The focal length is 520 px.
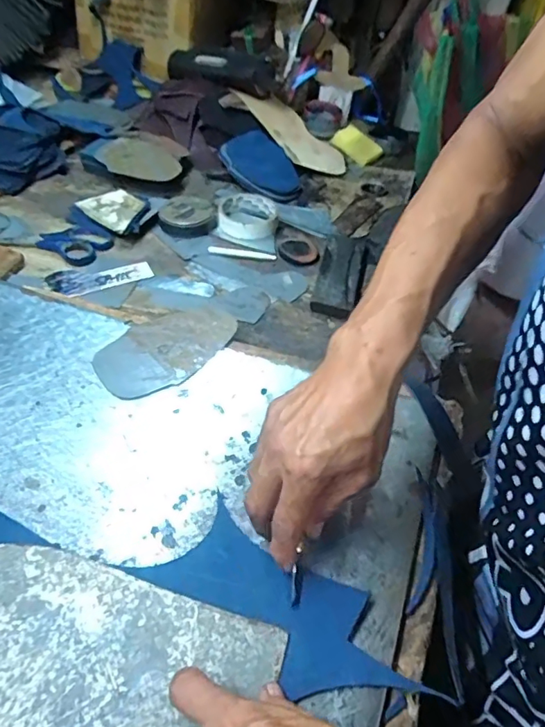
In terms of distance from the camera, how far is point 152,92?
3.304 ft

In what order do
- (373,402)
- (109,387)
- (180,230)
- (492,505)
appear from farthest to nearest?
(180,230) > (109,387) > (492,505) > (373,402)

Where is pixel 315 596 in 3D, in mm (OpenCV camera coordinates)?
(31, 164, 369)

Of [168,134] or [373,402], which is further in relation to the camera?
[168,134]

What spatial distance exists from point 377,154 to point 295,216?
0.26 metres

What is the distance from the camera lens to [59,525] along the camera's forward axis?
1.328 feet

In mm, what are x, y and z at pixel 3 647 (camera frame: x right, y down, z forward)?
(-176, 185, 342)

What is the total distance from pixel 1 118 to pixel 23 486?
0.64 meters

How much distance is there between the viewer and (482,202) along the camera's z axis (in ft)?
1.21

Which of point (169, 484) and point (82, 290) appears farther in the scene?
point (82, 290)

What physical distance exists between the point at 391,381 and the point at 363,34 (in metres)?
1.31

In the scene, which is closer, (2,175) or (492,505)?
(492,505)

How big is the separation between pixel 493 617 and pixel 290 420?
9.23 inches

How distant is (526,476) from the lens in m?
0.32

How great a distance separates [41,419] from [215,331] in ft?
0.62

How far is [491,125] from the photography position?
1.215 feet

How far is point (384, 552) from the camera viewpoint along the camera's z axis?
39.3 centimetres

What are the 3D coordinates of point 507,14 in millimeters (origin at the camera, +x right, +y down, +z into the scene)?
(415, -614, 923)

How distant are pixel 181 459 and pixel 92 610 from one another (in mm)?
134

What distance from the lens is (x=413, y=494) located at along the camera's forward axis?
0.42 meters

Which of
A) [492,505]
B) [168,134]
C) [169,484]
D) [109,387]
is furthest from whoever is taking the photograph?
[168,134]

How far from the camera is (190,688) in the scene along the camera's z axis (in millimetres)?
289

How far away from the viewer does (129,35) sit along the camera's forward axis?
1.02 meters
